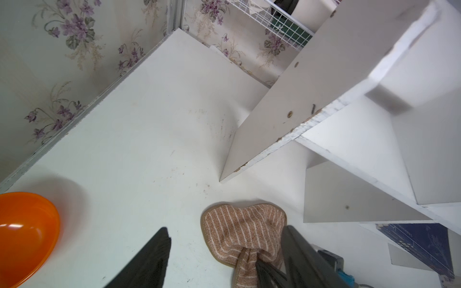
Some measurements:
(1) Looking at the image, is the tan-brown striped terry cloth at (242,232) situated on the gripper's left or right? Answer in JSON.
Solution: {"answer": "right"}
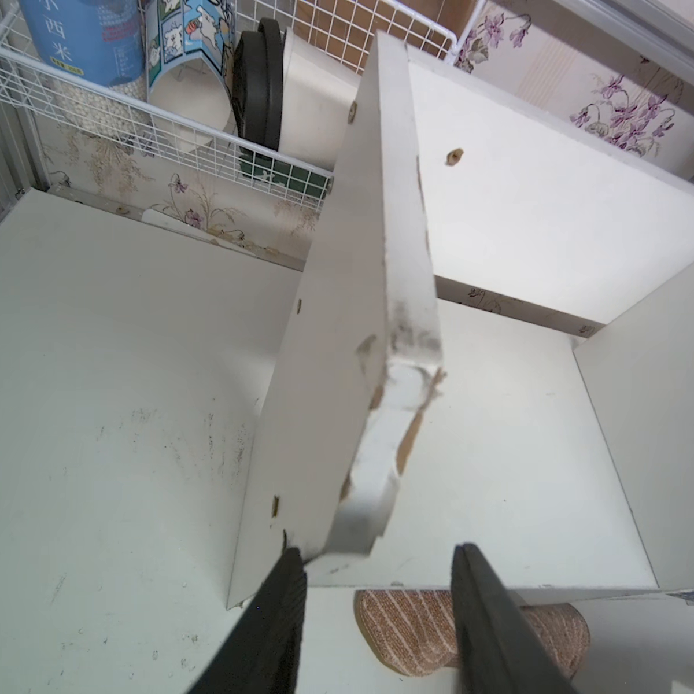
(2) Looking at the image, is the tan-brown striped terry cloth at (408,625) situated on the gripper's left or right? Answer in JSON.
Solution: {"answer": "right"}
